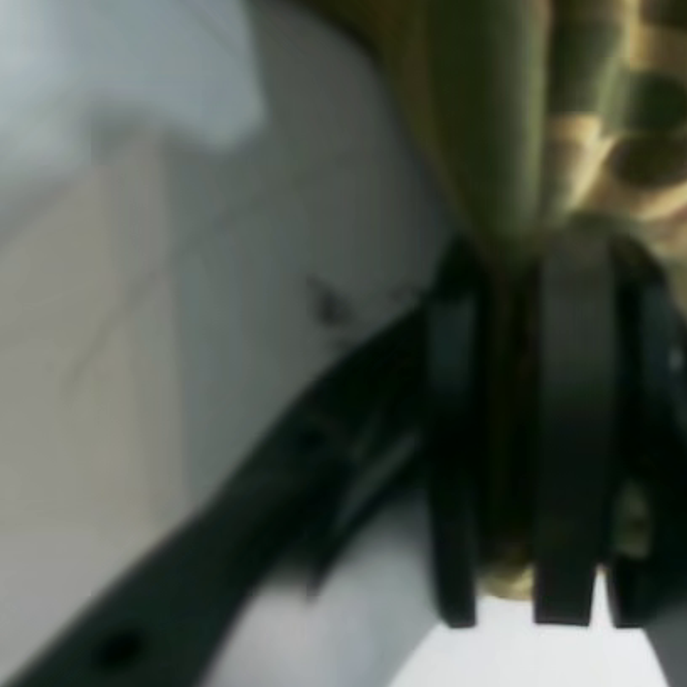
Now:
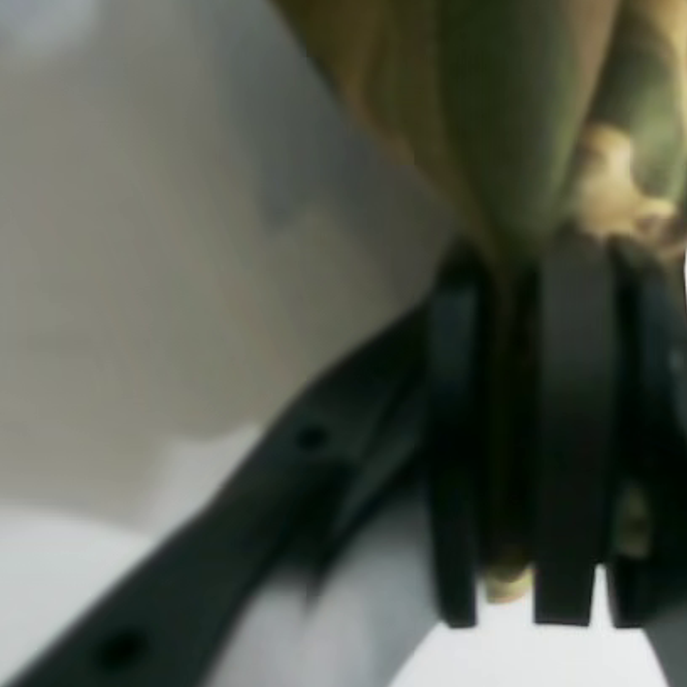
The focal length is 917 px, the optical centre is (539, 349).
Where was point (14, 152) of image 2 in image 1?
out of view
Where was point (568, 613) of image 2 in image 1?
on the gripper
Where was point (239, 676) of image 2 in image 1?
on the gripper
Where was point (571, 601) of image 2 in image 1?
on the gripper
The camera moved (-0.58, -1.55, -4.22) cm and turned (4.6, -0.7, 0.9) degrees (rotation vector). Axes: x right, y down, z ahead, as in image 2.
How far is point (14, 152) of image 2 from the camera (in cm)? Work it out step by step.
Same point in image 1: out of view, so can't triangulate
Estimated depth ≈ 10.6 cm
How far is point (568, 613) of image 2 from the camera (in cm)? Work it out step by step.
Same point in image 1: it moves with the camera, so can't triangulate
Estimated depth ≈ 10.2 cm
